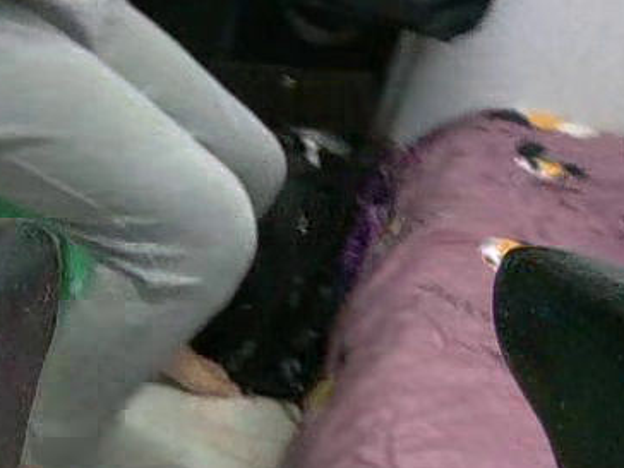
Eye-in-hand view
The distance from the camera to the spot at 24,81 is 60 centimeters.
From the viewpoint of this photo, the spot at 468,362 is 76 centimeters away.
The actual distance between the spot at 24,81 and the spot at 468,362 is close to 53 centimeters.
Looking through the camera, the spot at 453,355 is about 76 centimeters away.
